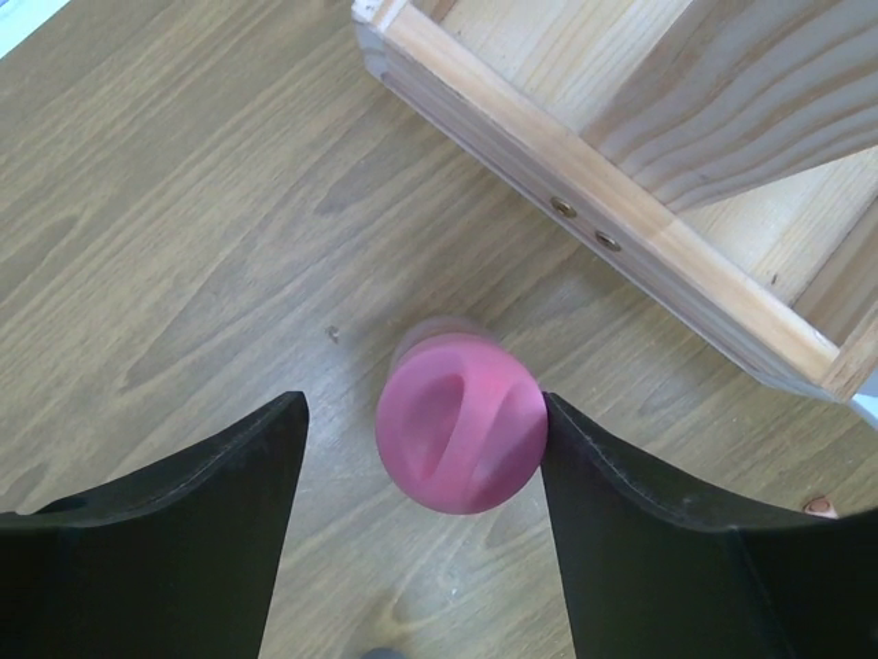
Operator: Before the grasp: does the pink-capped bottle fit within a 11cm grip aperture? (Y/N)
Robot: Y
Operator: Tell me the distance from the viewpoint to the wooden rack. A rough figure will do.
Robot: 21cm
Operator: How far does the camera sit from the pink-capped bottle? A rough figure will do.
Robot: 13cm
